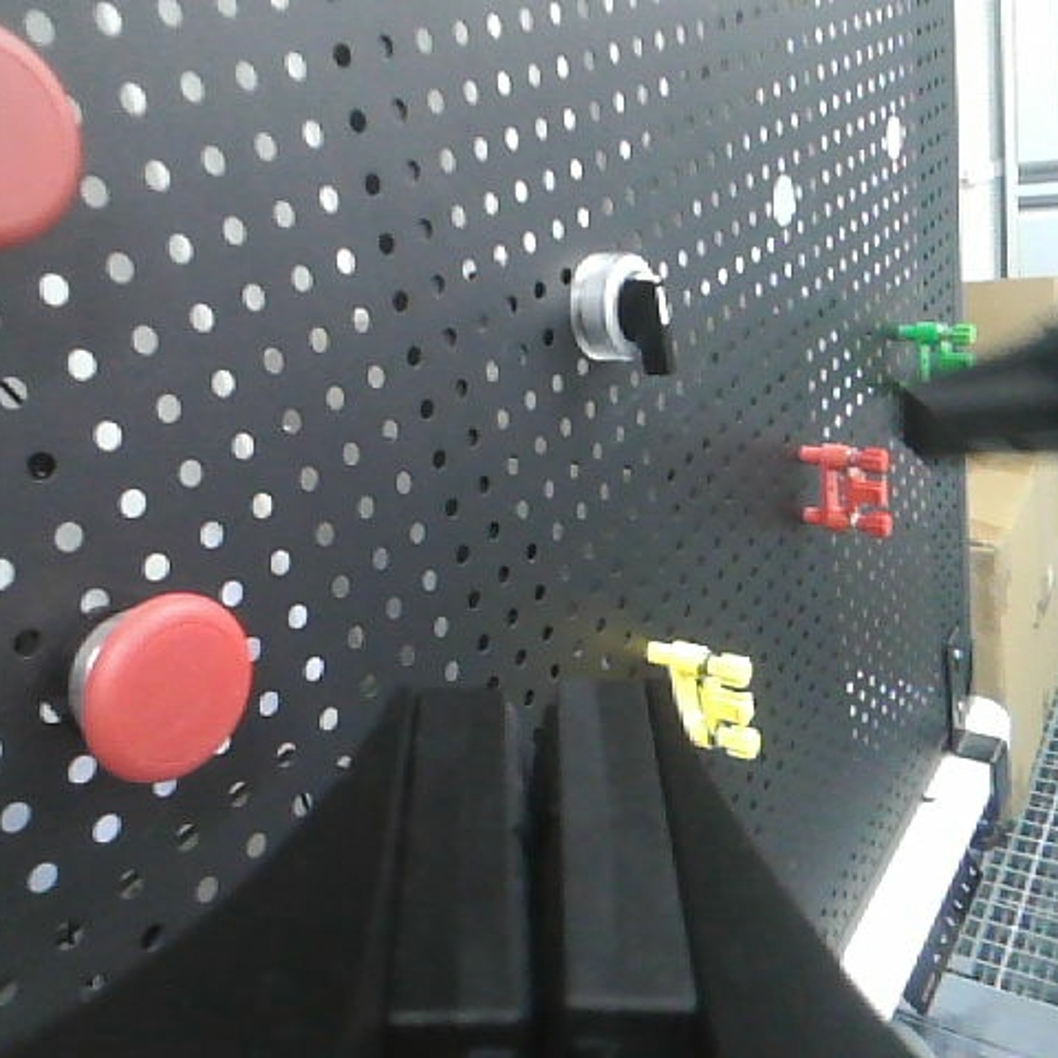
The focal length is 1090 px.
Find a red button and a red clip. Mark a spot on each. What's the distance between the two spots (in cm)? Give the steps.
Red button: pixel (164, 695), depth ~ 23.3 cm
Red clip: pixel (845, 463), depth ~ 52.0 cm
Difference across the image ~ 23.5 cm
Depth difference = 52.0 - 23.3 = 28.7 cm
Distance = sqrt(difference across the image**2 + depth difference**2) = sqrt(23.5**2 + 28.7**2) = 37.1 cm
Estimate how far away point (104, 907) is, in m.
0.244
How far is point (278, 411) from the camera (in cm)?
26.9
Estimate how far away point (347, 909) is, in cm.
7.2
